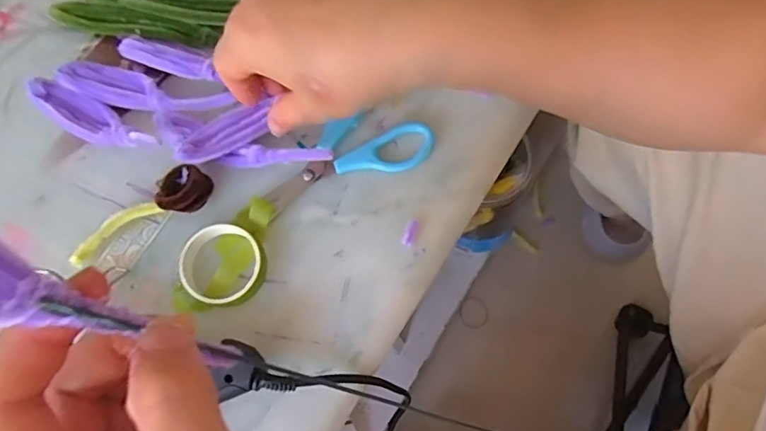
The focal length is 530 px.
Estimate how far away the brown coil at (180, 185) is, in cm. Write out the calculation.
Endpoints: (157, 188), (214, 188)
Physical span ≈ 3.6 cm
Apparent span = 214 - 157 = 57 px
Depth = focal length × physical span / apparent span = 530 × 3.6 / 57 = 33.5 cm
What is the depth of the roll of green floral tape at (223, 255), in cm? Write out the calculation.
Endpoints: (270, 203), (177, 309)
Physical span ≈ 8.6 cm
Apparent span = √((270 - 177)² + (309 - 203)²) = 141 px
Depth = focal length × physical span / apparent span = 530 × 8.6 / 141 = 32.3 cm
